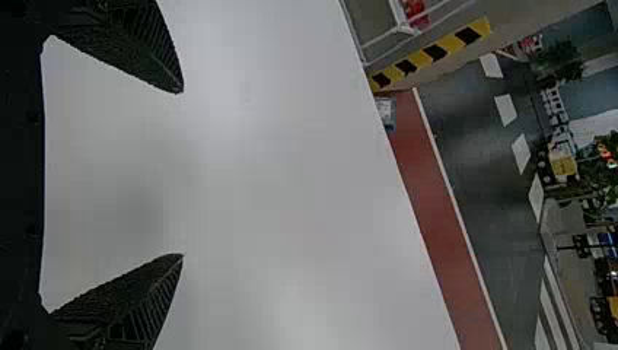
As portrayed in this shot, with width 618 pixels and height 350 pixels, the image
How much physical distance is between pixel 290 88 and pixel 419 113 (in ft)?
9.068

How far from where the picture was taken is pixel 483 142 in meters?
4.298

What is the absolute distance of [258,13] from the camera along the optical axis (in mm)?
345

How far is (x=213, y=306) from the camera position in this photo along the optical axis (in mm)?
232

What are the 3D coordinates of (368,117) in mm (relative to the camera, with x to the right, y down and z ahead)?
(85, -81, 455)

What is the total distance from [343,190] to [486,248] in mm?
3495

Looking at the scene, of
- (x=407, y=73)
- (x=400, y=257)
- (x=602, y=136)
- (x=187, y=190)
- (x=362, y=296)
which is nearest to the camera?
(x=187, y=190)

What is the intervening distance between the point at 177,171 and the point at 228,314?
0.115 m

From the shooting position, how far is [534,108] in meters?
9.039

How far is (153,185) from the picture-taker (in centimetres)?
22.2

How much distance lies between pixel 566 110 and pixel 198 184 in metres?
11.172

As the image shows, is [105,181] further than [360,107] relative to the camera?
No

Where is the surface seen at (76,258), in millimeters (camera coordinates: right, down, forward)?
(-134, 49, 180)

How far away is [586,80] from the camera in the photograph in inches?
321.55

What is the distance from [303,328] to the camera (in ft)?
0.939

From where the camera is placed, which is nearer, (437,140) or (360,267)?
(360,267)

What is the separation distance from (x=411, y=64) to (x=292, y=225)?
77.73 inches

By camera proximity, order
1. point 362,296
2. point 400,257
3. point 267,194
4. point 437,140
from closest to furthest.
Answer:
point 267,194, point 362,296, point 400,257, point 437,140

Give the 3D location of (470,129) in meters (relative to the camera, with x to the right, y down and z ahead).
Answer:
(2.042, -0.567, 3.991)

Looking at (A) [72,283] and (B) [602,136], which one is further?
(B) [602,136]

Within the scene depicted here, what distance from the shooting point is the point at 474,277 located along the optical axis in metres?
2.822

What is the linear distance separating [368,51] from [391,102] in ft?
1.259

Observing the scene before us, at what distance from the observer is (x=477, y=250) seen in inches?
120.46
